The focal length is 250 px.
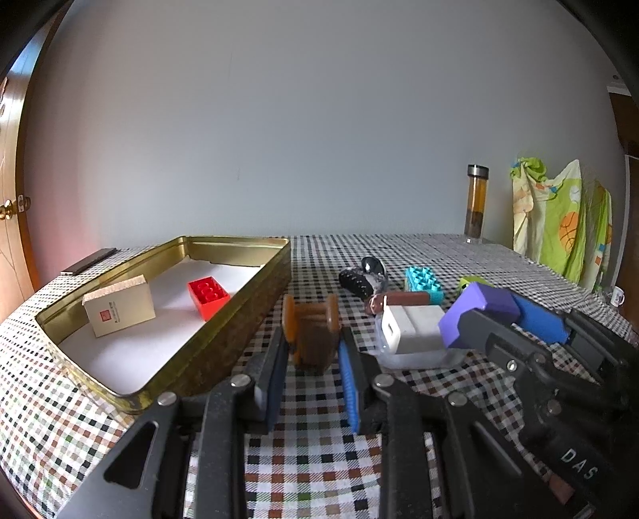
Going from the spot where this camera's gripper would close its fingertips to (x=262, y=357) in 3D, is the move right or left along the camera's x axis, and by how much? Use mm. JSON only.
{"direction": "left", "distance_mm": 20}

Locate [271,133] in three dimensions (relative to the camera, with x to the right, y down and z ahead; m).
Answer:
(-0.091, -0.306, 0.469)

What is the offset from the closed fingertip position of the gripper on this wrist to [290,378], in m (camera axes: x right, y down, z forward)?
(-0.016, 0.043, 0.036)

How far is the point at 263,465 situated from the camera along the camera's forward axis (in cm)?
10.0

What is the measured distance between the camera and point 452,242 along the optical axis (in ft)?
1.805

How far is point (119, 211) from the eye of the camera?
470 mm

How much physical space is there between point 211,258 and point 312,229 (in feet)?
0.883

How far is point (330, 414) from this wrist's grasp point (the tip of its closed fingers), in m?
0.057

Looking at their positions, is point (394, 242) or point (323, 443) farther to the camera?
point (394, 242)

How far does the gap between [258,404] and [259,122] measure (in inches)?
21.48

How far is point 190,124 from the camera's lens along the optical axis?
0.430m

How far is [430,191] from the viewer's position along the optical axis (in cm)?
56.7

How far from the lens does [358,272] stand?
11.29 inches

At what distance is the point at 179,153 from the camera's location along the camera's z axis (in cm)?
45.2

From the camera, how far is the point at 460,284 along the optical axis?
0.267 meters

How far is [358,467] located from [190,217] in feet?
1.867

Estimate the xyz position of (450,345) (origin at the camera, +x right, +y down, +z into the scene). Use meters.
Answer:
(0.076, 0.040, 0.115)

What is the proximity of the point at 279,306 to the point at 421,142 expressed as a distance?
546 mm

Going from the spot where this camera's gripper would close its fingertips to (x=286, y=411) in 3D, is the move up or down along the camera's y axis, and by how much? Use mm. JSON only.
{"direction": "down", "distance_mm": 54}

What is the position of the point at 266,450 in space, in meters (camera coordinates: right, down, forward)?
(-0.026, 0.101, 0.110)

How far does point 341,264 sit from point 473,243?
1.410 ft

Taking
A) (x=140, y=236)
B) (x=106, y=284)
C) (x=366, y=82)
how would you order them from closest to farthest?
(x=106, y=284), (x=366, y=82), (x=140, y=236)

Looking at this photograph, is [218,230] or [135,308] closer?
[135,308]

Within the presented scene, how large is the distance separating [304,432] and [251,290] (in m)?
0.123

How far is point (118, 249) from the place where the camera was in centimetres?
47.0

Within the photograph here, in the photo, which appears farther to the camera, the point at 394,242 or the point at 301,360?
the point at 394,242

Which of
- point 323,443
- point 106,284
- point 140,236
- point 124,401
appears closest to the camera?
point 124,401
